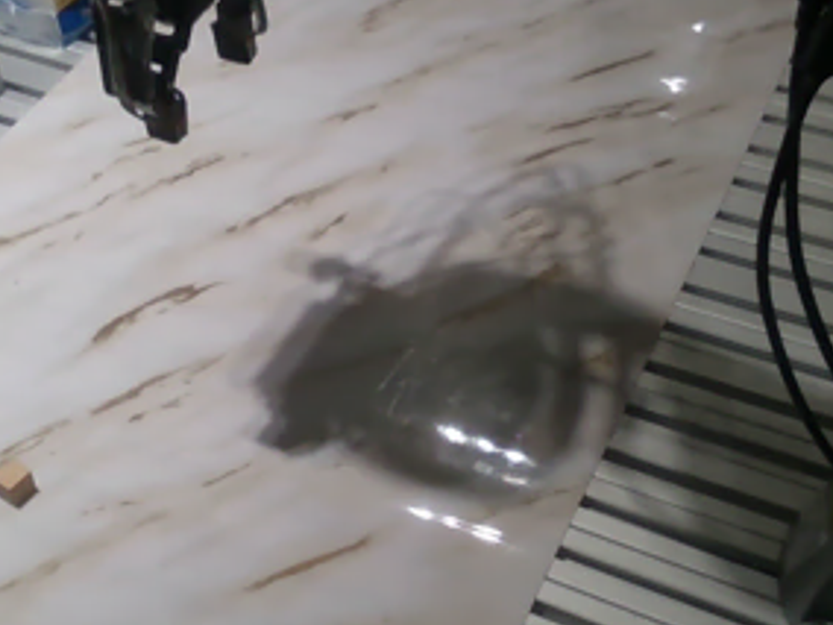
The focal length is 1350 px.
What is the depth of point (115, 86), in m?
0.771
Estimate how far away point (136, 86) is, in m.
0.761
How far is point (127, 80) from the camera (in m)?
0.770
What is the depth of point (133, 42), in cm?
74.1
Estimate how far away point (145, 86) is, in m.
0.763
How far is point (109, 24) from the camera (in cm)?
74.1
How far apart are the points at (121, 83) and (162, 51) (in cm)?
3.1
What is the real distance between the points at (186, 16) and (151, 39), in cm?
2.5
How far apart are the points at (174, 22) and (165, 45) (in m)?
0.014
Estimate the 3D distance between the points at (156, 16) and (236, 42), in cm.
9.5
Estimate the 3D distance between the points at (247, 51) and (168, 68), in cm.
9.7
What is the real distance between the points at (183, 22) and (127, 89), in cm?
5.0
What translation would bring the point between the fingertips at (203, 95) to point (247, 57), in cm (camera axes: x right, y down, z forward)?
2.6, -2.9, 2.0
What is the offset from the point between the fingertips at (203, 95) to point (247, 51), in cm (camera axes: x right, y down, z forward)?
2.6, -3.2, 1.6
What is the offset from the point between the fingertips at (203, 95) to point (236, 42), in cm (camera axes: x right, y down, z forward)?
1.9, -3.7, 1.6
